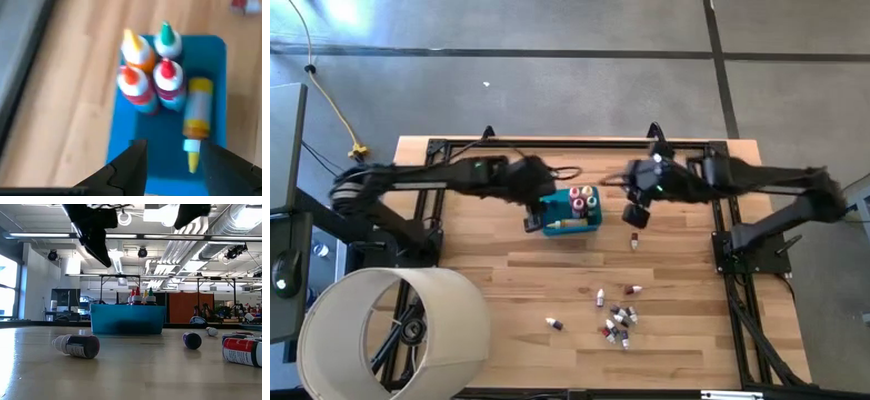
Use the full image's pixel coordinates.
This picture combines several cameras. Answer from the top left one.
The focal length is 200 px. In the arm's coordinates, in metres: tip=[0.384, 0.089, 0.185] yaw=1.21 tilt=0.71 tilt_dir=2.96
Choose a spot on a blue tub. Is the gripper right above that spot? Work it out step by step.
Blue tub: at (158, 149)
Spot straight below the gripper: (186, 171)
Gap right in the image ≈ -0.037 m
Gap up in the image ≈ 0.029 m
Image right, in the arm's axes = (cos(yaw), sin(yaw)) = (cos(1.21), sin(1.21)) = (0.353, 0.936)
Image up, in the arm's axes = (-sin(yaw), cos(yaw)) = (-0.936, 0.353)
Move = gap right * image right + gap up * image up = -0.037 * (0.353, 0.936) + 0.029 * (-0.936, 0.353) = (-0.040, -0.024) m
Goal = tip + move = (0.384, 0.089) + (-0.040, -0.024) = (0.344, 0.065) m
Length of the move = sqrt((-0.040)^2 + (-0.024)^2) = 0.047 m
Lined up (within 0.02 m)? 0.047 >= 0.02, so no
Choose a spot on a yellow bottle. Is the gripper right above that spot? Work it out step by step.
Yellow bottle: at (196, 122)
Spot straight below the gripper: (186, 171)
Gap right in the image ≈ 0.015 m
Gap up in the image ≈ 0.054 m
Image right, in the arm's axes = (cos(yaw), sin(yaw)) = (cos(1.21), sin(1.21)) = (0.353, 0.936)
Image up, in the arm's axes = (-sin(yaw), cos(yaw)) = (-0.936, 0.353)
Move = gap right * image right + gap up * image up = 0.015 * (0.353, 0.936) + 0.054 * (-0.936, 0.353) = (-0.045, 0.033) m
Goal = tip + move = (0.384, 0.089) + (-0.045, 0.033) = (0.339, 0.122) m
Length of the move = sqrt((-0.045)^2 + 0.033^2) = 0.056 m
Lined up (within 0.02 m)? 0.056 >= 0.02, so no
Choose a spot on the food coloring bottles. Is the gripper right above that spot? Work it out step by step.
Food coloring bottles: at (155, 75)
Spot straight below the gripper: (186, 171)
Gap right in the image ≈ -0.025 m
Gap up in the image ≈ 0.090 m
Image right, in the arm's axes = (cos(yaw), sin(yaw)) = (cos(1.21), sin(1.21)) = (0.353, 0.936)
Image up, in the arm's axes = (-sin(yaw), cos(yaw)) = (-0.936, 0.353)
Move = gap right * image right + gap up * image up = -0.025 * (0.353, 0.936) + 0.090 * (-0.936, 0.353) = (-0.093, 0.008) m
Goal = tip + move = (0.384, 0.089) + (-0.093, 0.008) = (0.291, 0.097) m
Length of the move = sqrt((-0.093)^2 + 0.008^2) = 0.093 m
Lined up (within 0.02 m)? 0.093 >= 0.02, so no
